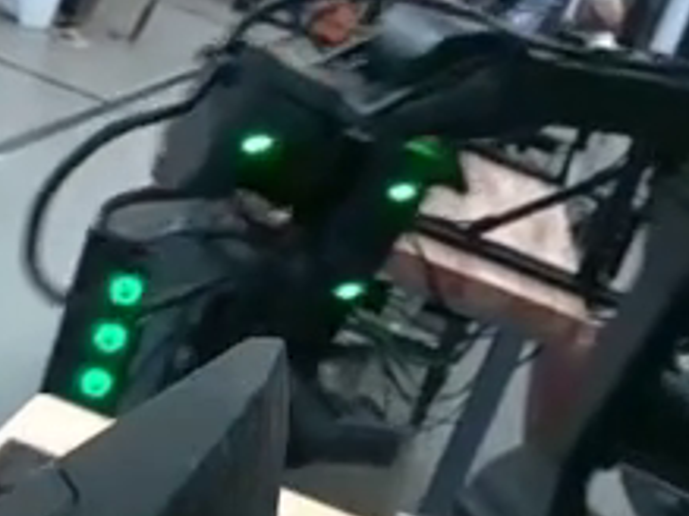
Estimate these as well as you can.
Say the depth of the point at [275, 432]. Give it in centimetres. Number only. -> 10.0
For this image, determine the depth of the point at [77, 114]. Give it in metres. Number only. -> 4.625
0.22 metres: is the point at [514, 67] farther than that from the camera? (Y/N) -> Y
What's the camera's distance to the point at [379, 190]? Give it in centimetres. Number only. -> 49.6
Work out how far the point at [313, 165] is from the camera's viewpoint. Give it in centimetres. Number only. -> 47.6
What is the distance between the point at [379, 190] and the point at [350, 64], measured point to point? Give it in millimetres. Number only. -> 71
